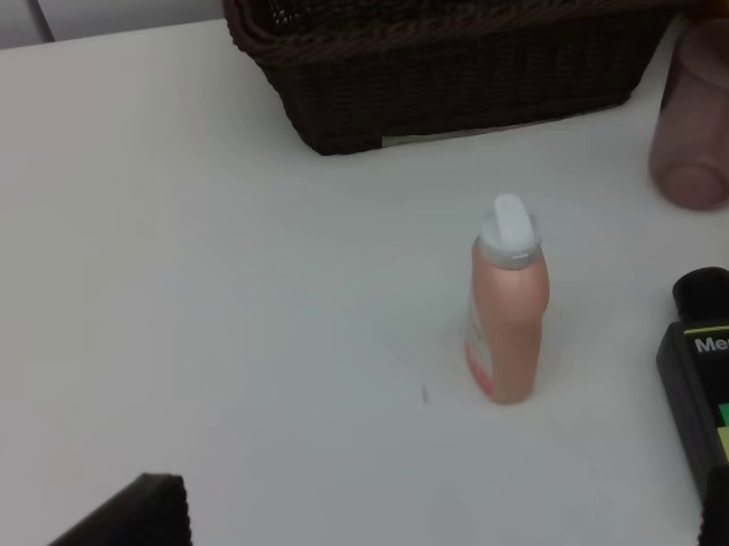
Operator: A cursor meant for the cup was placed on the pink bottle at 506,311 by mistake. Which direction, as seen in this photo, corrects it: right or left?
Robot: Right.
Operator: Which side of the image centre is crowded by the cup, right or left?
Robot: Right.
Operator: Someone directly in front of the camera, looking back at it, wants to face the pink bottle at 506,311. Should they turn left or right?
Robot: Left.
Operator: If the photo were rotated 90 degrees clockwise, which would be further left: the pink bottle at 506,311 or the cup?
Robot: The pink bottle.
